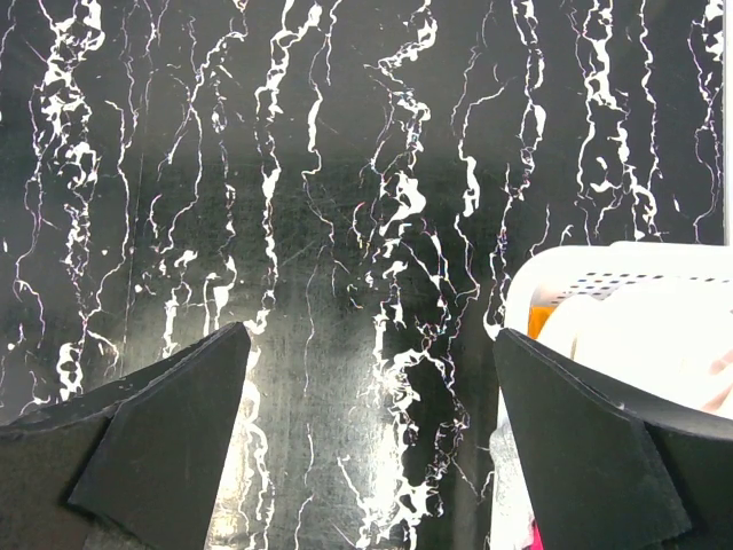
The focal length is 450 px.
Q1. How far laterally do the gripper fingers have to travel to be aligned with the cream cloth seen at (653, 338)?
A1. It's 0.175 m to the right.

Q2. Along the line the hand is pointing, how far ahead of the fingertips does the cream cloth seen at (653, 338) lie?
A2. Looks like 0.066 m.

